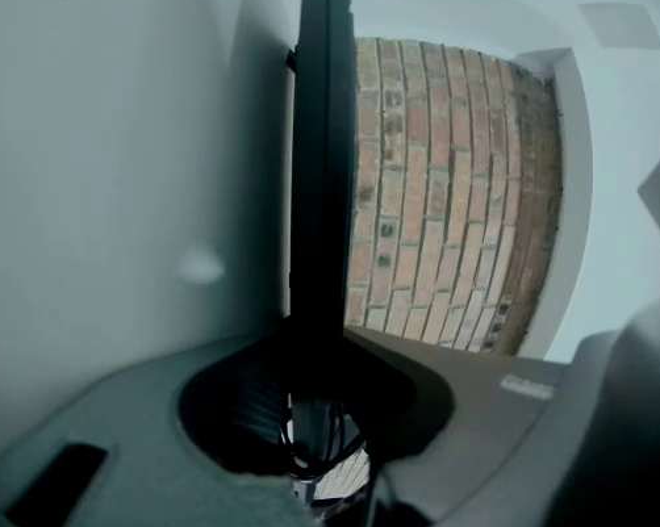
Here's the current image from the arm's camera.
depth reading for the point at <375, 75> ... 373 mm
the point at <445, 83> to the point at <466, 234> straight line ... 412 mm
which nearer the point at <395, 275> or the point at <401, 180> ... The point at <401, 180>
lens-to-point at <405, 254> distance ... 527 mm
closest between the point at <422, 317> and the point at <445, 83> ... The point at <445, 83>
the point at <466, 234> depth estimate ... 497 mm
d(the point at <395, 275>, the point at <401, 180>) ... 253 mm
